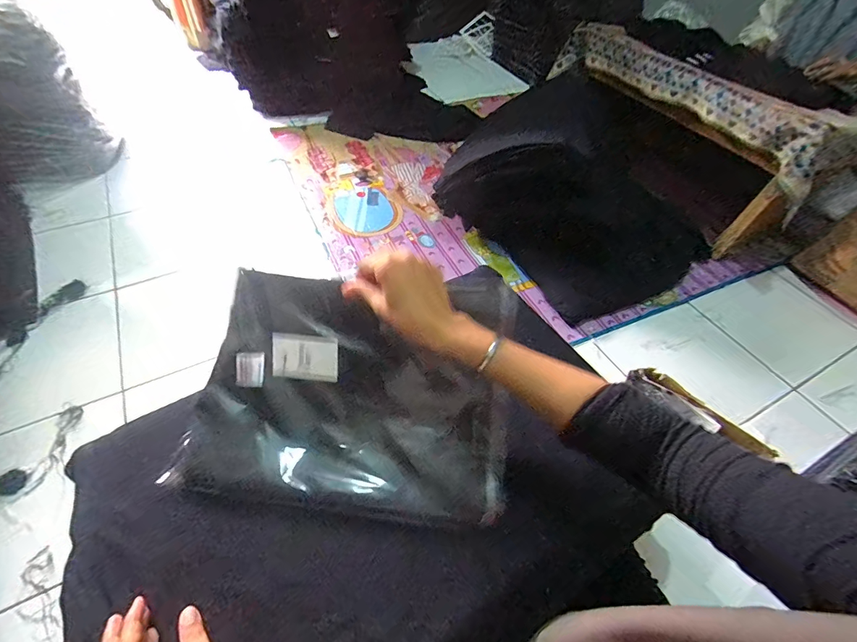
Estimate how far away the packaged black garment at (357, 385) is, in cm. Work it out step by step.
Opposite edges: (158, 480), (502, 478)
Actual span ≈ 38.6 cm
Apparent span = √((502 − 158)² + (480 − 478)²) = 344 px
Focal length ≈ 410 px
Distance = focal length × actual span ÷ apparent span = 410 × 38.6 ÷ 344 = 46.0 cm
